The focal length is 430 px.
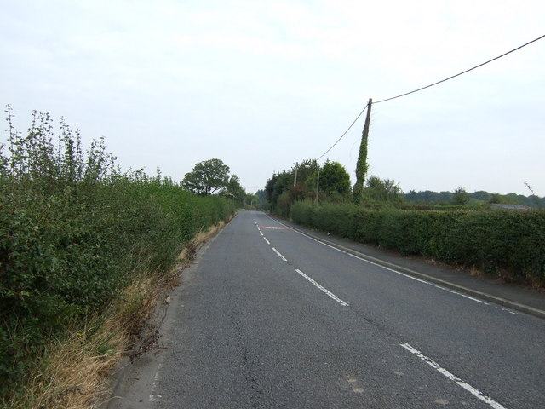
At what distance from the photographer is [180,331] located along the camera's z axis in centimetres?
634

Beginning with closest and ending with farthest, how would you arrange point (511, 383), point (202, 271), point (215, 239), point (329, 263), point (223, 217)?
point (511, 383), point (202, 271), point (329, 263), point (215, 239), point (223, 217)

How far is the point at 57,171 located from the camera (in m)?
5.80

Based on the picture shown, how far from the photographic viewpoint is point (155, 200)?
31.1 feet

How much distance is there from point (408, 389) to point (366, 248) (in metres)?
17.5

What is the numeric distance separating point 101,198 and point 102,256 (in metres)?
1.34

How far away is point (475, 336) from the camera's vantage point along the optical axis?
631cm

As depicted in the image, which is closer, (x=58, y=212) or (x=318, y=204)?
(x=58, y=212)

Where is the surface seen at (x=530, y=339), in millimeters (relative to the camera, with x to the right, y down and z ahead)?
(3825, 1998, 6340)

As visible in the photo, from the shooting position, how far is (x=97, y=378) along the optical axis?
3998mm

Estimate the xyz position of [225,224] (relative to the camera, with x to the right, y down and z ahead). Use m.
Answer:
(-4.80, 2.03, 43.50)

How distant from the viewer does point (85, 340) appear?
4.37m

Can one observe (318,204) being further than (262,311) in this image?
Yes

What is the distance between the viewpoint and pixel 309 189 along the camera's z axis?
190 feet

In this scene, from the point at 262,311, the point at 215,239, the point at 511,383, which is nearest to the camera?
the point at 511,383

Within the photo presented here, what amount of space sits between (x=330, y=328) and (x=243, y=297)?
8.73ft

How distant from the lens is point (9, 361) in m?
3.11

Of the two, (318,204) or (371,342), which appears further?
(318,204)

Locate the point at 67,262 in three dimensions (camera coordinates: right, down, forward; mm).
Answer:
(-1878, 527, 3928)

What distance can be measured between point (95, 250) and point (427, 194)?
6895 cm

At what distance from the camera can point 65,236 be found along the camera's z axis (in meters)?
3.96

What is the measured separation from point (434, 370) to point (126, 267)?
4.14 m

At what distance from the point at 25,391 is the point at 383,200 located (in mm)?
34526
